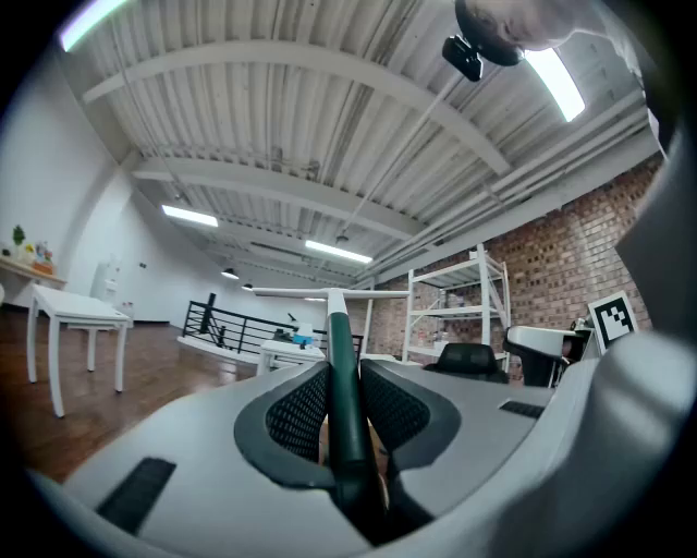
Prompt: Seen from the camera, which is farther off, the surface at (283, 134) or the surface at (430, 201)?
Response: The surface at (430, 201).

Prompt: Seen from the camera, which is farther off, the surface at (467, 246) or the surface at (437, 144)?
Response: The surface at (467, 246).

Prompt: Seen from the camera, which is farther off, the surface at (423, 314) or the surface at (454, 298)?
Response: The surface at (454, 298).

